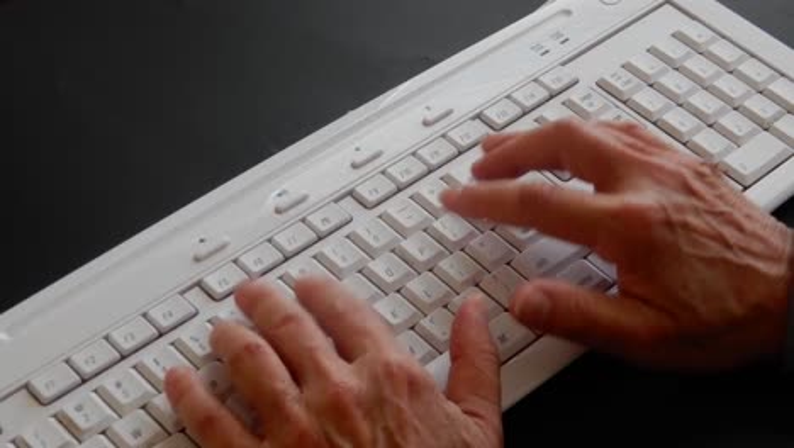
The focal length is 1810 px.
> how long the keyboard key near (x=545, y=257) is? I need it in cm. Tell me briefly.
Physically, the keyboard key near (x=545, y=257) is about 3.6 centimeters in length.
